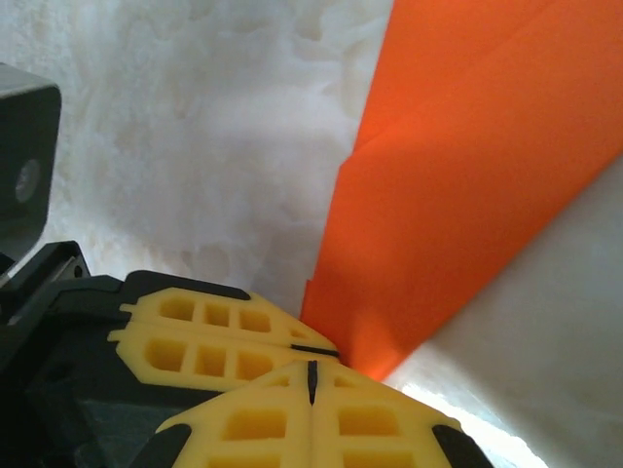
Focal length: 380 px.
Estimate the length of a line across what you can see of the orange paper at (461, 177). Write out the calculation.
Actual size ≈ 5.7 cm
Opposite edges: (357, 142), (558, 210)
Apparent size = √((558 − 357)² + (210 − 142)²) = 212 px
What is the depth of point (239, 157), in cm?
15.6
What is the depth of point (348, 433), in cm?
7.3
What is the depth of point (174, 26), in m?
0.19
